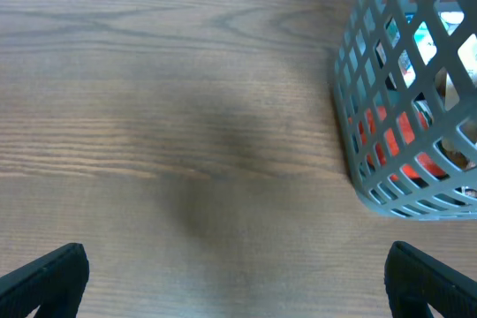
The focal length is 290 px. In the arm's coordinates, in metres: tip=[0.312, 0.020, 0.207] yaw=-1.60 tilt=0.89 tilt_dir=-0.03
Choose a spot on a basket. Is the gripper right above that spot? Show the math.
Basket: pixel (420, 97)
Spot straight below the gripper: (220, 282)
Error right in the picture ≈ 0.132 m
Error up in the picture ≈ 0.108 m
Picture right, in the arm's axes = (cos(yaw), sin(yaw)) = (cos(-1.60), sin(-1.60)) = (-0.029, -1.000)
Picture up, in the arm's axes = (-sin(yaw), cos(yaw)) = (1.000, -0.029)
Move = error right × picture right + error up × picture up = 0.132 × (-0.029, -1.000) + 0.108 × (1.000, -0.029) = (0.104, -0.135) m
Goal = tip + move = (0.312, 0.020) + (0.104, -0.135) = (0.416, -0.115) m
Length of the move = √(0.104² + (-0.135)²) = 0.170 m
Lined up (within 0.02 m)? 0.170 ≥ 0.02, so no
